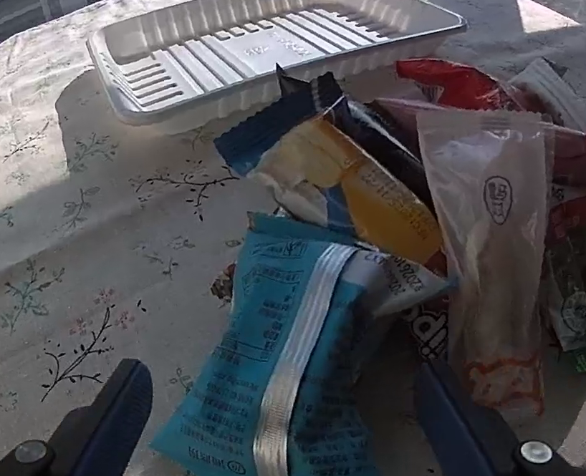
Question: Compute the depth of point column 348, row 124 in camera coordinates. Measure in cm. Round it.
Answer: 16

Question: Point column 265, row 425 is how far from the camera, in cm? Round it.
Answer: 10

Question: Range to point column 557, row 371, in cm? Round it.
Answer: 14

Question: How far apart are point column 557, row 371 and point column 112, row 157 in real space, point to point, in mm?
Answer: 245

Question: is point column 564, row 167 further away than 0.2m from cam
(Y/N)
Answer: N

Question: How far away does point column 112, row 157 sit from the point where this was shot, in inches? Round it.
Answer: 9

